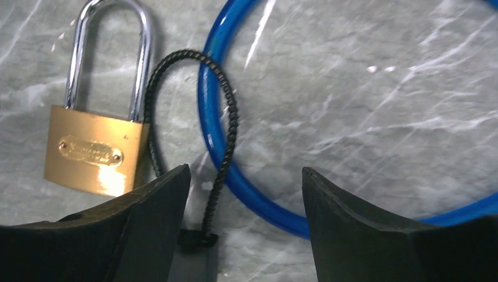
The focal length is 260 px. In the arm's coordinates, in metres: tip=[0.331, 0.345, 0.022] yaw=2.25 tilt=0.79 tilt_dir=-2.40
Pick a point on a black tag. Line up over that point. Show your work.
Black tag: pixel (197, 247)
Going straight down, the gripper lands at: (245, 169)
Error right in the image ≈ -0.026 m
Error up in the image ≈ -0.043 m
Image right, in the arm's axes = (cos(yaw), sin(yaw)) = (cos(2.25), sin(2.25)) = (-0.628, 0.778)
Image up, in the arm's axes = (-sin(yaw), cos(yaw)) = (-0.778, -0.628)
Move = error right × image right + error up × image up = -0.026 × (-0.628, 0.778) + (-0.043) × (-0.778, -0.628) = (0.050, 0.007) m
Goal = tip + move = (0.331, 0.345) + (0.050, 0.007) = (0.381, 0.352) m
Length of the move = √(0.050² + 0.007²) = 0.050 m
Lined up already (within 0.02 m)? 0.050 ≥ 0.02, so no
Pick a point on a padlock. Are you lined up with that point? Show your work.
Padlock: pixel (97, 155)
Going straight down, the gripper lands at: (245, 169)
Error right in the image ≈ -0.083 m
Error up in the image ≈ 0.009 m
Image right, in the arm's axes = (cos(yaw), sin(yaw)) = (cos(2.25), sin(2.25)) = (-0.628, 0.778)
Image up, in the arm's axes = (-sin(yaw), cos(yaw)) = (-0.778, -0.628)
Move = error right × image right + error up × image up = -0.083 × (-0.628, 0.778) + 0.009 × (-0.778, -0.628) = (0.045, -0.070) m
Goal = tip + move = (0.331, 0.345) + (0.045, -0.070) = (0.376, 0.275) m
Length of the move = √(0.045² + (-0.070)²) = 0.083 m
Lined up (within 0.02 m)? 0.083 ≥ 0.02, so no
